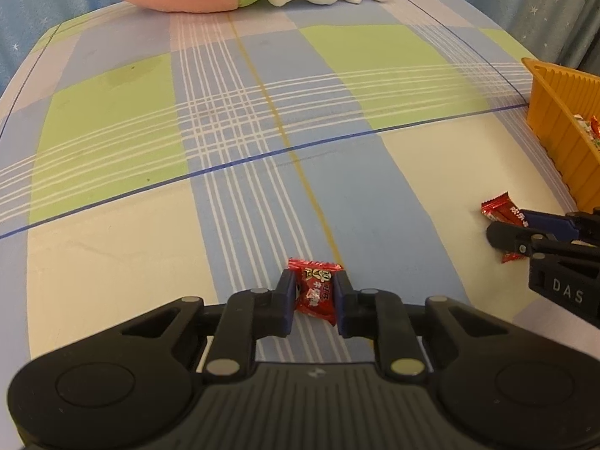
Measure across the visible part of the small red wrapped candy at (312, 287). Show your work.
Physical span ≈ 2.7 cm
Opposite edges: (309, 315), (315, 261)
Span in the image = sqrt((315 - 309)^2 + (315 - 261)^2) = 54 px
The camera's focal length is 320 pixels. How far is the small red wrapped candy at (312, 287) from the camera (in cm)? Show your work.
Depth = focal length * physical span / span in the image = 320 * 2.7 / 54 = 16.0 cm
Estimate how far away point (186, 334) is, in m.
0.076
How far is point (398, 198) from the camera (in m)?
0.215
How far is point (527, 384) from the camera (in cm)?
4.6
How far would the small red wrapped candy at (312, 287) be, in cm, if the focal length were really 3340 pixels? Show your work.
Depth = focal length * physical span / span in the image = 3340 * 2.7 / 54 = 167.0 cm
